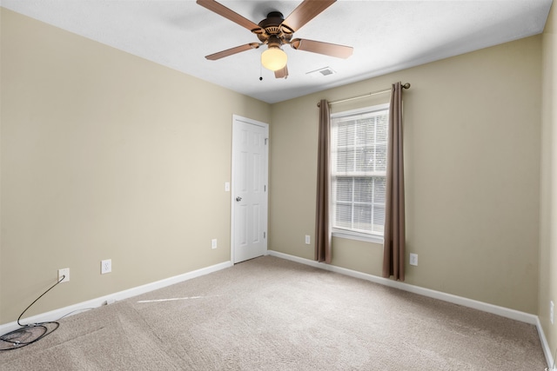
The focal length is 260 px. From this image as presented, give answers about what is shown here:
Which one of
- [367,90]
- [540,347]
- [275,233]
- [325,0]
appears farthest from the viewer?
[275,233]

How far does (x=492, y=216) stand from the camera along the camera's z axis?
2.48m

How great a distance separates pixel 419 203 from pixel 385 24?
72.3 inches

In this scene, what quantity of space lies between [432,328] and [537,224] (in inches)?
50.8

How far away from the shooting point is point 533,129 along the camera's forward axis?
229 centimetres

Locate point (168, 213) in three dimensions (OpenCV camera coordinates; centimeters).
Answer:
(-131, 33, 312)

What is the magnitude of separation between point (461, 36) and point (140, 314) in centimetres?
386

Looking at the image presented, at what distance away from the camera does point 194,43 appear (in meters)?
2.56

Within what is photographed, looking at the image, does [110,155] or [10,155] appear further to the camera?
[110,155]

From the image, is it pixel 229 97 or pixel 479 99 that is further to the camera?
pixel 229 97

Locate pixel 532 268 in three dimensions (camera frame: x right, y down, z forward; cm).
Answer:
(222, 72, 230)

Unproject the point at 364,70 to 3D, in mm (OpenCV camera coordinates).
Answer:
(1031, -1382, 3156)

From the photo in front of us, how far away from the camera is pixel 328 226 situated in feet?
11.8

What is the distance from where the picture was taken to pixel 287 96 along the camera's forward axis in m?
4.07

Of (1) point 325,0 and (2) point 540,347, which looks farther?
(2) point 540,347

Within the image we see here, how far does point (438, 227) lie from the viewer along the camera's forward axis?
279cm

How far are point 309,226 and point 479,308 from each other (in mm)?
2117

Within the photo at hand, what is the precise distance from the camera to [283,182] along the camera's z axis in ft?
14.0

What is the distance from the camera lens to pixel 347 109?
354 centimetres

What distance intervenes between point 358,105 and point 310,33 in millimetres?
1348

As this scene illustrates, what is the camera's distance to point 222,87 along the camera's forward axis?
12.1 ft

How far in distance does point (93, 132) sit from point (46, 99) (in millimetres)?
414

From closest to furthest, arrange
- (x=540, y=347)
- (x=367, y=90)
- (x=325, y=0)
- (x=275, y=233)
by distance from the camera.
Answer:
(x=325, y=0)
(x=540, y=347)
(x=367, y=90)
(x=275, y=233)
